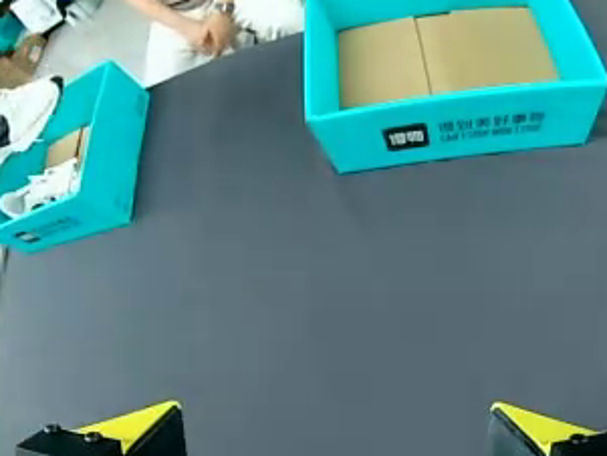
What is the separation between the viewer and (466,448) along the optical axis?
432 millimetres

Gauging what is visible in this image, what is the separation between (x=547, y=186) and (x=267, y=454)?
528 millimetres

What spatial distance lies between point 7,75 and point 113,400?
352.0cm

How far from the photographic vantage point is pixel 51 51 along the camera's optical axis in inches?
115.05

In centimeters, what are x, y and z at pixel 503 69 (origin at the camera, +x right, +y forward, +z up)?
(30.4, 57.5, 25.3)

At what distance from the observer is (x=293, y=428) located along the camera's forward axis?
516 millimetres

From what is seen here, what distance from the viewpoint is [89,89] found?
2.605 ft

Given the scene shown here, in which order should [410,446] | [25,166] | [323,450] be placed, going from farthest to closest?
[25,166] → [323,450] → [410,446]

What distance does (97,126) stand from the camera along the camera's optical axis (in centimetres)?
67.7

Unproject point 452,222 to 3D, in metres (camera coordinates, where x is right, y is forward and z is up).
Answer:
(0.195, 0.532, 0.008)

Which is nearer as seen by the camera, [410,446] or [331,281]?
[410,446]

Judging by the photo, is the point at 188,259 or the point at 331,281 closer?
the point at 331,281

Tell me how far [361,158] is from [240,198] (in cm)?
20.6

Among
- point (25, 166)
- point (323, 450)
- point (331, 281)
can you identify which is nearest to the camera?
point (323, 450)

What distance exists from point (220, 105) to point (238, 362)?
45.5cm

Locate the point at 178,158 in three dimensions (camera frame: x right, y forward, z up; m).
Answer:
(-0.230, 0.747, 0.129)

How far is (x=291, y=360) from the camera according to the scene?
0.549m

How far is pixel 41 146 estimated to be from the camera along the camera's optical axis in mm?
919

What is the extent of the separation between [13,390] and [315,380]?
2.427 feet

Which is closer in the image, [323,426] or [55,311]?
[323,426]

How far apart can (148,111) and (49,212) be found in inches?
11.70

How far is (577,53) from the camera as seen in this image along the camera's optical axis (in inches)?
17.55

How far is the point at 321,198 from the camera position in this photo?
61.2 cm
